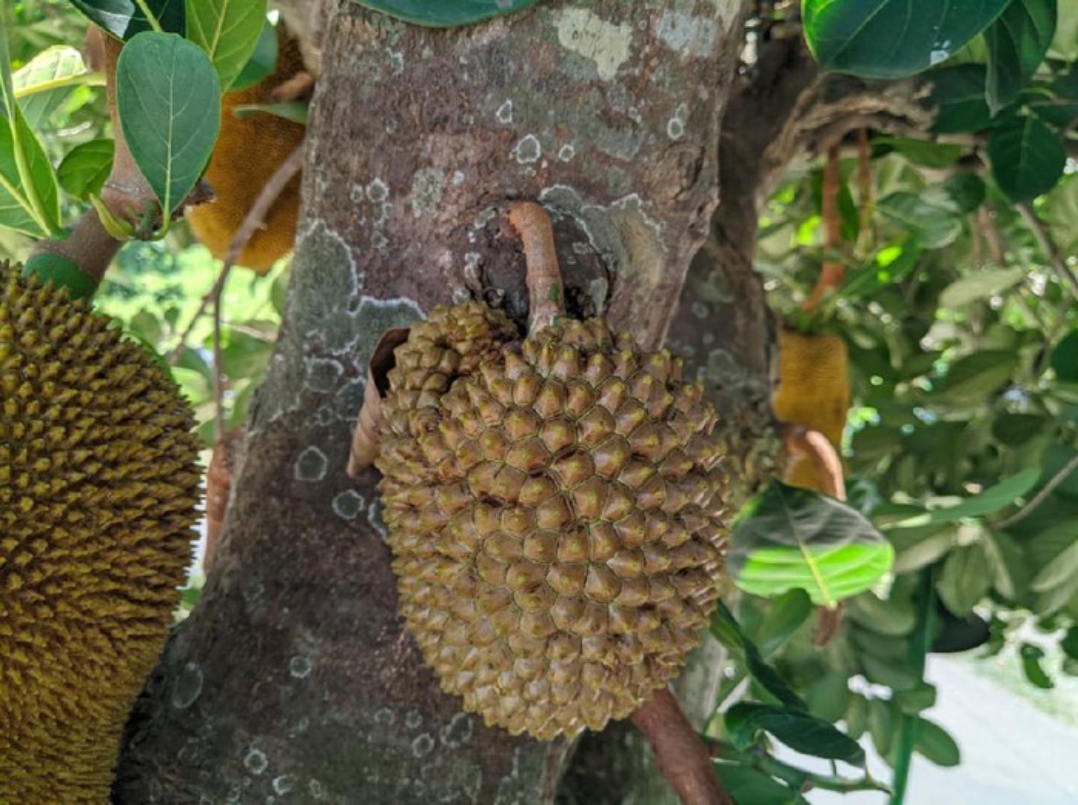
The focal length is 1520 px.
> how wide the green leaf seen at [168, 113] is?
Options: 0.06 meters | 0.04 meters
0.06 meters
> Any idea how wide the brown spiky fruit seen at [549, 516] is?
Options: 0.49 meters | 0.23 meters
0.23 meters
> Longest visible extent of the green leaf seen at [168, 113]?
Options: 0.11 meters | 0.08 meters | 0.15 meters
0.11 meters
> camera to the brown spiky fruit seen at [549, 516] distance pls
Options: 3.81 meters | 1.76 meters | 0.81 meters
0.81 meters
